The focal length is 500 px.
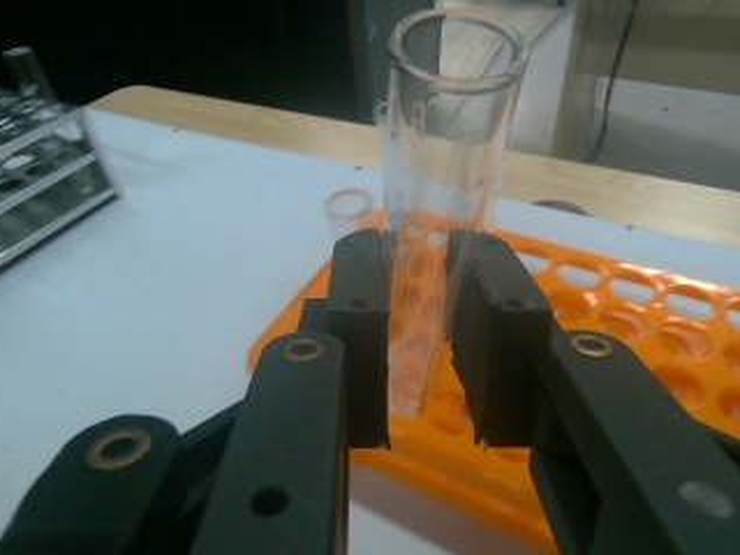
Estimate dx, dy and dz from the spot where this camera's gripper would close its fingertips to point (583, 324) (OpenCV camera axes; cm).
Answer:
(7.5, 1.3, 8.9)

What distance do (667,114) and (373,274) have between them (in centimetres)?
214.2

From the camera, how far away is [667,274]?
216mm

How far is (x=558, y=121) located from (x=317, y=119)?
120.9 cm

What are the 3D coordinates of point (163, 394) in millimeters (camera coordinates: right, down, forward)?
(-104, 59, 255)

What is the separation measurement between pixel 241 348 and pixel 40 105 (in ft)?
0.754

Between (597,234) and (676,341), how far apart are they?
13.5 cm

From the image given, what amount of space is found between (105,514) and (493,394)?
2.19 inches

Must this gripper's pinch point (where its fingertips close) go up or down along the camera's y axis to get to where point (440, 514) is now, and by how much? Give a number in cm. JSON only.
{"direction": "down", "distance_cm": 8.8}

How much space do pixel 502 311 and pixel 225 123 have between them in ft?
1.675

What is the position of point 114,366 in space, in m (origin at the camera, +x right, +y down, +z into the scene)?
(-0.136, 0.048, 0.271)

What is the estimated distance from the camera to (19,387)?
266 millimetres

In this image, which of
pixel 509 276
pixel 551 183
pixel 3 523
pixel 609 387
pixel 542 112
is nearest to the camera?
pixel 609 387

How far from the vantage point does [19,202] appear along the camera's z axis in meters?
0.332

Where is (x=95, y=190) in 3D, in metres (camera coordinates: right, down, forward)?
(-0.205, -0.065, 0.380)

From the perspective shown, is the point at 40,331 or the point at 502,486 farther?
the point at 40,331

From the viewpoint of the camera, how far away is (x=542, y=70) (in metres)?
2.235

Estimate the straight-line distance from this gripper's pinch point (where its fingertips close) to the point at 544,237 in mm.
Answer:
231

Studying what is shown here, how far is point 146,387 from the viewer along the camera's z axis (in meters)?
0.260

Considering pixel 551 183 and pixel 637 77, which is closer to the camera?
pixel 551 183

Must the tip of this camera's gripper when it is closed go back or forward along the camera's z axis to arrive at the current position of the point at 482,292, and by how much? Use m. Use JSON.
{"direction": "back", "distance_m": 0.031}

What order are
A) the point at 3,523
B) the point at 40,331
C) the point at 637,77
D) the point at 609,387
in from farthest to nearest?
the point at 637,77 → the point at 40,331 → the point at 3,523 → the point at 609,387

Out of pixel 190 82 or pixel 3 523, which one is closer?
pixel 3 523

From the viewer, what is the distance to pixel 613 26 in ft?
4.061

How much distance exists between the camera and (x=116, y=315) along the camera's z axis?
29.9 cm

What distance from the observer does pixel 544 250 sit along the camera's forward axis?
0.235 metres

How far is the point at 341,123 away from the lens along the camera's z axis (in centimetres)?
50.6
